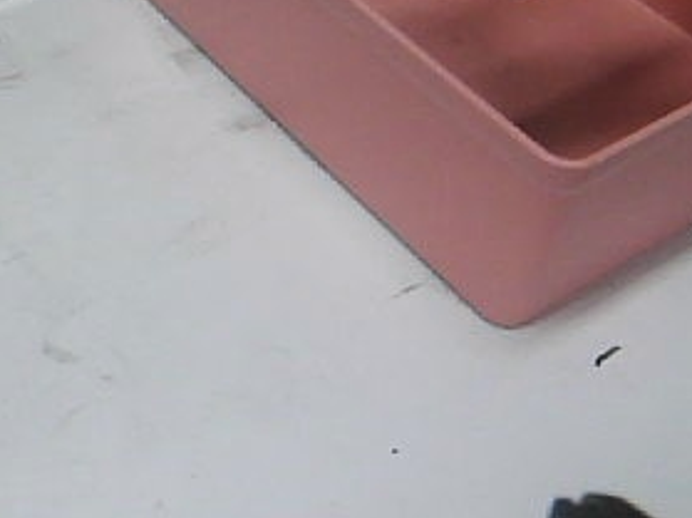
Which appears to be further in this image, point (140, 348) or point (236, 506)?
point (140, 348)

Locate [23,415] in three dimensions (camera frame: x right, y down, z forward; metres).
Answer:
(-0.120, 0.058, 0.442)

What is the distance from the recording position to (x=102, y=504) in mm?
422

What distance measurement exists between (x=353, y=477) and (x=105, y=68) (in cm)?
24.6

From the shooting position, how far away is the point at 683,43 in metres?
0.639

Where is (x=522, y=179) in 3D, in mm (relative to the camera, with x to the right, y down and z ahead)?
(61, -28, 436)

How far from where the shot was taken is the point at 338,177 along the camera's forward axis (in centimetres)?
53.7

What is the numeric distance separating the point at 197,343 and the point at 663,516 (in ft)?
0.602

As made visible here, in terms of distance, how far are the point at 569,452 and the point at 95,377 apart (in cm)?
18.0

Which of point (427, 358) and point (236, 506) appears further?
point (427, 358)

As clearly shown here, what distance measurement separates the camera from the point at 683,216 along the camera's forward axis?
52.8cm

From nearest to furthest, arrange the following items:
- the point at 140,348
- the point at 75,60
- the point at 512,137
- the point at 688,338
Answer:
the point at 512,137
the point at 140,348
the point at 688,338
the point at 75,60

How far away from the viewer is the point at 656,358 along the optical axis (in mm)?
499

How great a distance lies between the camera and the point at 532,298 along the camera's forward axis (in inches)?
19.02

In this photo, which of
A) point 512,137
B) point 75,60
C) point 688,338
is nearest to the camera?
point 512,137

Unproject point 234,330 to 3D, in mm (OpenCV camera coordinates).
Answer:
(-44, 29, 481)

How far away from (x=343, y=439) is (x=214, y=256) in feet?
0.333

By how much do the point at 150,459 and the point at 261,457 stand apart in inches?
1.61

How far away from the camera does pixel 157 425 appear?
44.7 centimetres

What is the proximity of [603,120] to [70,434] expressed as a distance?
29.7 cm

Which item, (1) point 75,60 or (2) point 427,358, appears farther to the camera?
(1) point 75,60

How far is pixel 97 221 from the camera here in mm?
511

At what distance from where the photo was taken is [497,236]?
46.4 centimetres
